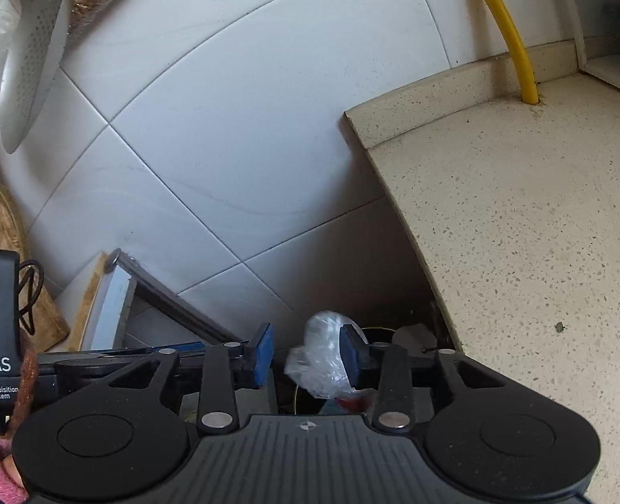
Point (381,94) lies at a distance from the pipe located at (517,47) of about 15.3 centimetres.
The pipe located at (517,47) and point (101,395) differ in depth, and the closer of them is point (101,395).
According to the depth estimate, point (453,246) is 16.8 centimetres from the camera.
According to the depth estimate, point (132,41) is 18.5 centimetres from the camera.
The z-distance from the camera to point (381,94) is 25.7 centimetres.
